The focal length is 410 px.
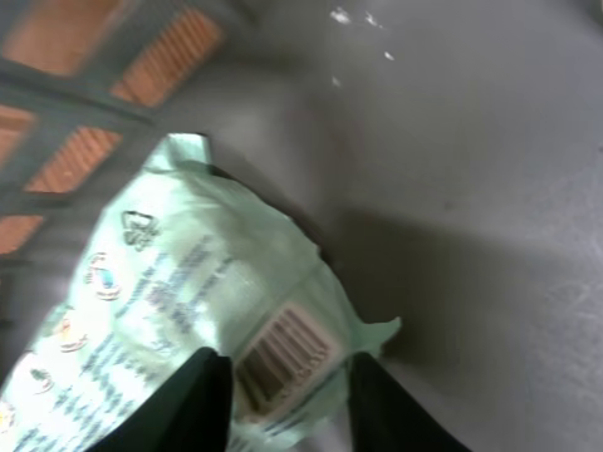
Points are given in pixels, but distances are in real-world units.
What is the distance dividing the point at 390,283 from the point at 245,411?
45mm

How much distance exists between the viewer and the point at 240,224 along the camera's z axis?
9.7 centimetres

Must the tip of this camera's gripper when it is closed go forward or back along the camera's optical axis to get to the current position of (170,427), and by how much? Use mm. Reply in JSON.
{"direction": "back", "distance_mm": 35}

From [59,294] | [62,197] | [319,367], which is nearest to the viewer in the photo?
[319,367]

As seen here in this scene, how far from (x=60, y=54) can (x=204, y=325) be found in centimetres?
6.0

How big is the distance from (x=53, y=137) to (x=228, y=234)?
4.4 cm

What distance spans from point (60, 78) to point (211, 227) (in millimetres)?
42

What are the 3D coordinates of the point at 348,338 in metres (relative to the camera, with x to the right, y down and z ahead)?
(0.010, 0.025, 0.090)

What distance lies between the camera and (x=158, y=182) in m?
0.105

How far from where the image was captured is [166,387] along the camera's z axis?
0.072 metres

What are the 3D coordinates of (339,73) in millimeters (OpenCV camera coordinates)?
(9, -37, 99)

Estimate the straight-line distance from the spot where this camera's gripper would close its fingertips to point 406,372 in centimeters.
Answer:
3.2

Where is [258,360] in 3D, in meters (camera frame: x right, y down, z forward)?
(-0.009, 0.029, 0.088)

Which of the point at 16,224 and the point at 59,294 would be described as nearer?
the point at 16,224

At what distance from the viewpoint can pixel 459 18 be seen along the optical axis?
91mm

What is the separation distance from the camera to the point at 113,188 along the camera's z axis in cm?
11.4

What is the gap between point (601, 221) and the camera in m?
0.087

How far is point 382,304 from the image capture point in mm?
103

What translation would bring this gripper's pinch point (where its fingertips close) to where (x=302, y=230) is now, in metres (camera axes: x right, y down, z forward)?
(0.005, -0.033, 0.013)

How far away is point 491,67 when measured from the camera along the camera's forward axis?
0.090 m

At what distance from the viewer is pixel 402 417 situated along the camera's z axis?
6.4cm

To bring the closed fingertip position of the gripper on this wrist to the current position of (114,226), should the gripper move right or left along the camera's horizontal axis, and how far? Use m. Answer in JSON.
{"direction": "left", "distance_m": 0.045}

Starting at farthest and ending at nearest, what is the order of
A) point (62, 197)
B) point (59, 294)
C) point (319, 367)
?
point (59, 294) → point (62, 197) → point (319, 367)

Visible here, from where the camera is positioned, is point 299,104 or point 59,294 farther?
point 59,294

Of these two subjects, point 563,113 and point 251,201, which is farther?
point 251,201

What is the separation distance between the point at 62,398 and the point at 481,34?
13.6 centimetres

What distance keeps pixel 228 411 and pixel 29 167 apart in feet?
0.232
